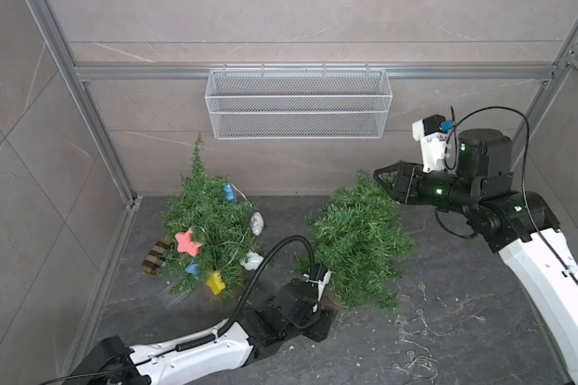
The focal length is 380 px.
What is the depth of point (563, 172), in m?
0.960
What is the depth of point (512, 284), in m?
1.030
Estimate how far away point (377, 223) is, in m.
0.766
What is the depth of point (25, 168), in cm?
79.7
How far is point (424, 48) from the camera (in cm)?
90.7
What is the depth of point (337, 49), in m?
0.902
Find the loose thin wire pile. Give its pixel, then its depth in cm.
(420, 370), 87.3 cm
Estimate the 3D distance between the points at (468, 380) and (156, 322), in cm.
75.4
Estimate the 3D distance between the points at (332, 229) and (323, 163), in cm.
45.8
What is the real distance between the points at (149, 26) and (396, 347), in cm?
94.9
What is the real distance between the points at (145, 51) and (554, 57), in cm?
100.0
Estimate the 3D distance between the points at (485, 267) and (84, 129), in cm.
116.9
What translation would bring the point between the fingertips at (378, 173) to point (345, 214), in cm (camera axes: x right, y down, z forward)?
-5.8, 7.7, 2.2
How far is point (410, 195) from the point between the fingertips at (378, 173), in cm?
10.7
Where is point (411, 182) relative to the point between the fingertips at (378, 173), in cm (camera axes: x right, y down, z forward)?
3.1, 2.9, -9.8
